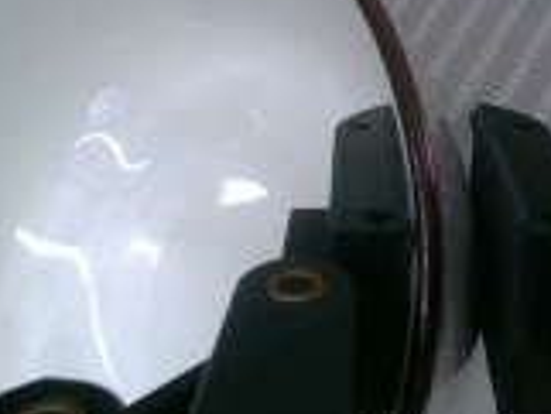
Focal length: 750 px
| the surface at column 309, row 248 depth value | 0.084 m |
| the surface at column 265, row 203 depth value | 0.165 m |
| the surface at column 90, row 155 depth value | 0.178 m |
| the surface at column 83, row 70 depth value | 0.170 m |
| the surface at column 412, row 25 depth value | 0.251 m |
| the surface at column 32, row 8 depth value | 0.160 m |
